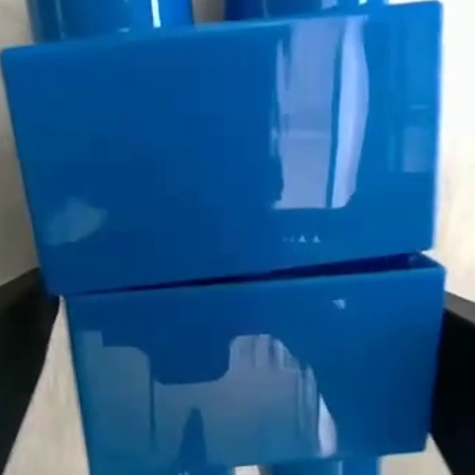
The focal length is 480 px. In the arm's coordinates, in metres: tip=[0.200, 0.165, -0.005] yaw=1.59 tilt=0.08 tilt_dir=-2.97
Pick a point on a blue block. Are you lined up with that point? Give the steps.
Blue block: at (223, 228)
Spot straight below the gripper: (221, 295)
Error right in the image ~ -0.003 m
Error up in the image ~ 0.024 m
Image right, in the arm's axes = (cos(yaw), sin(yaw)) = (cos(1.59), sin(1.59)) = (-0.019, 1.000)
Image up, in the arm's axes = (-sin(yaw), cos(yaw)) = (-1.000, -0.019)
Move = error right * image right + error up * image up = -0.003 * (-0.019, 1.000) + 0.024 * (-1.000, -0.019) = (-0.024, -0.003) m
Goal = tip + move = (0.200, 0.165) + (-0.024, -0.003) = (0.176, 0.162) m
Length of the move = sqrt((-0.024)**2 + (-0.003)**2) = 0.024 m
Lined up (within 0.02 m)? 0.024 >= 0.02, so no
